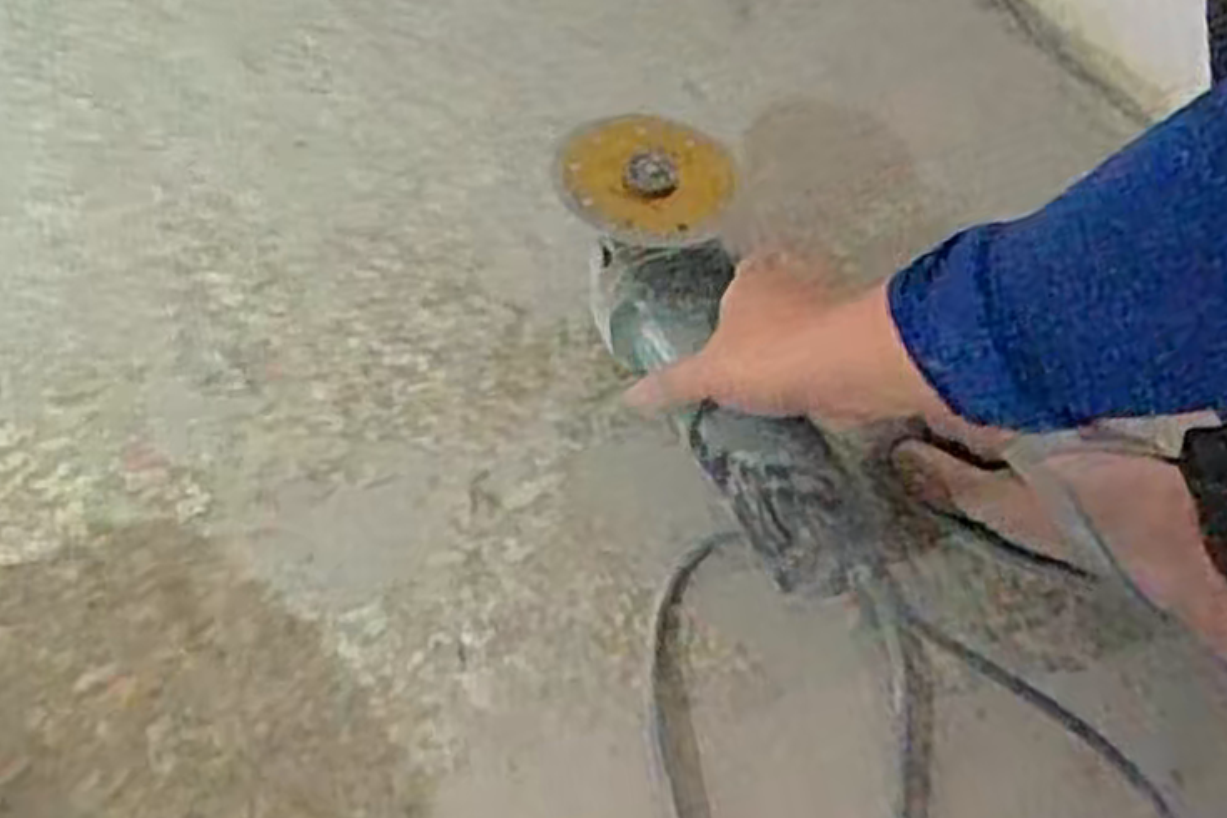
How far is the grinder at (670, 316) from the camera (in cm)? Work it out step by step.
Edges: (612, 118), (807, 594)
Real size ~ 27.1 cm
Apparent size = sqrt((807 - 612)**2 + (594 - 118)**2) = 514 px
Focal length ~ 1280 px
Distance = focal length * real size / apparent size = 1280 * 27.1 / 514 = 67.5 cm
